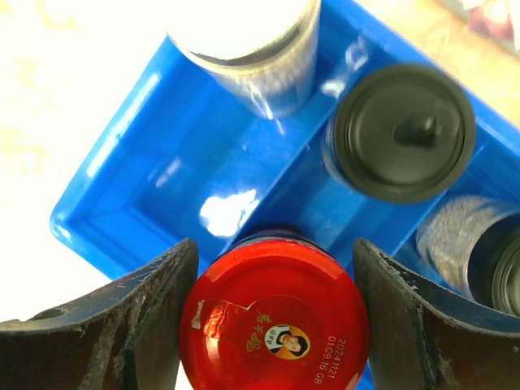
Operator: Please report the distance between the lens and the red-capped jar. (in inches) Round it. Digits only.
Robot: 4
